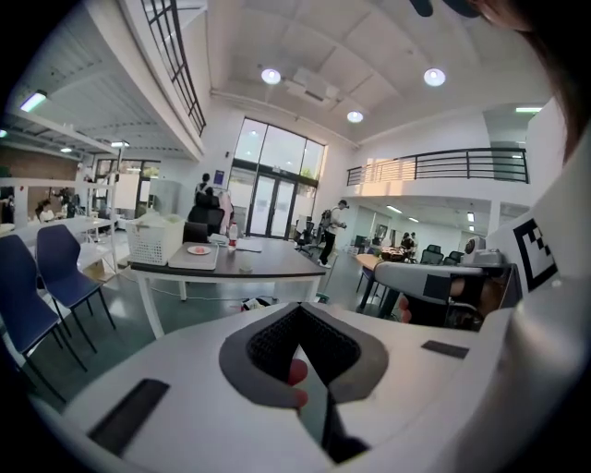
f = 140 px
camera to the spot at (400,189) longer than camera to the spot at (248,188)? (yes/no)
No
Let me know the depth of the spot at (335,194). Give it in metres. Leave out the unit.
5.62
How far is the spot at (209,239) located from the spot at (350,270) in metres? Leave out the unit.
3.35
